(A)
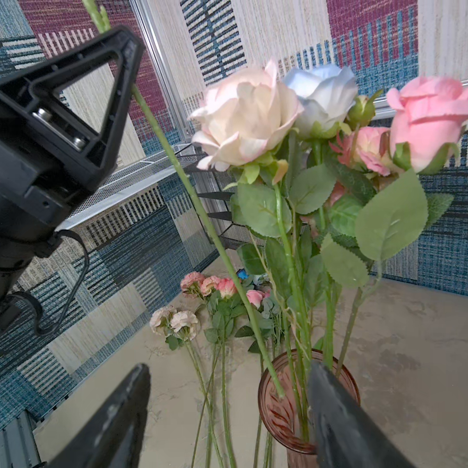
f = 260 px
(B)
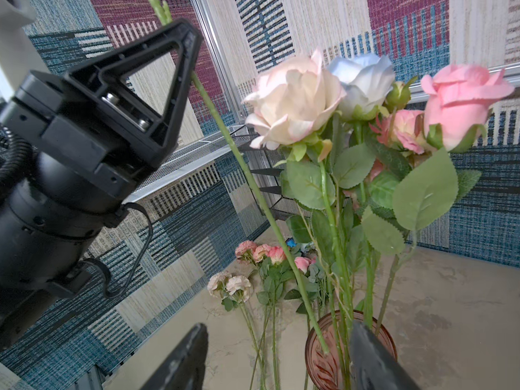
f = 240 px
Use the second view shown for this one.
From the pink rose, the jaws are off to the left as seen in the photo.
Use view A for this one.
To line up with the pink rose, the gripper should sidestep right.
